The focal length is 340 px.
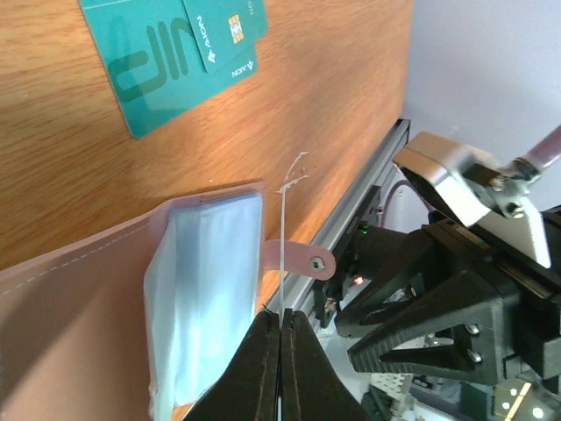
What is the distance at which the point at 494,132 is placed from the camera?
54.9 centimetres

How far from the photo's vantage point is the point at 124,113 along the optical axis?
11.6 cm

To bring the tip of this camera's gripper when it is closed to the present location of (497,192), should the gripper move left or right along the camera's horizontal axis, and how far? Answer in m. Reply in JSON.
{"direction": "right", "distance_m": 0.094}

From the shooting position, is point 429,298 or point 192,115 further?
point 429,298

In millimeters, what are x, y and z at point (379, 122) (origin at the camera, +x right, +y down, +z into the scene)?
(127, -107, 429)

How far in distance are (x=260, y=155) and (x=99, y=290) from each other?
0.12m

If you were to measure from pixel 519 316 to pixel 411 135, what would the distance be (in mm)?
508

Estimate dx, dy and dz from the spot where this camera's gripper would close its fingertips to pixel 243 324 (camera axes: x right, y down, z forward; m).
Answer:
(-0.021, 0.034, 0.104)

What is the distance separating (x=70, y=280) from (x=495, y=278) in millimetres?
178

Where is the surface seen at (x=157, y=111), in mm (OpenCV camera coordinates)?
(-45, -36, 128)

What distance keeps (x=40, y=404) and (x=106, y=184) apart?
0.07m

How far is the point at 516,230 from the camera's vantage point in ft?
0.56

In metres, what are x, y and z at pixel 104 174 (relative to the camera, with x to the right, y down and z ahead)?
(-0.058, -0.011, 0.115)

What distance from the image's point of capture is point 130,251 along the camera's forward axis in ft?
0.39

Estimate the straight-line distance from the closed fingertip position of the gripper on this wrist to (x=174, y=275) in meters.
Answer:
0.07

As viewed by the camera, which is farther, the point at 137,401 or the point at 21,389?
the point at 137,401

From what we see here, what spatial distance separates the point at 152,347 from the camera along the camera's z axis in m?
0.13

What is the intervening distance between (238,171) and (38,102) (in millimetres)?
101

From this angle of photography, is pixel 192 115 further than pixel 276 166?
No

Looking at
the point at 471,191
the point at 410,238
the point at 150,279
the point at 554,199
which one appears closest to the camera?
the point at 150,279

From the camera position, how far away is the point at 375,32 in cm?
34.2

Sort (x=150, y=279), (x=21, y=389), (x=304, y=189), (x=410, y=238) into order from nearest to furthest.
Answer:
(x=21, y=389) < (x=150, y=279) < (x=410, y=238) < (x=304, y=189)

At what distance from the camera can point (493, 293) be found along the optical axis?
0.16 m

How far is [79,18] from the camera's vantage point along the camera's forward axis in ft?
0.32

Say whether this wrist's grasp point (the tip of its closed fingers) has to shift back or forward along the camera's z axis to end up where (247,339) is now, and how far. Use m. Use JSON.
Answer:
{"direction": "back", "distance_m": 0.021}

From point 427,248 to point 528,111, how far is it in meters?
0.46

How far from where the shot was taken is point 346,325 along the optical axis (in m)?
0.21
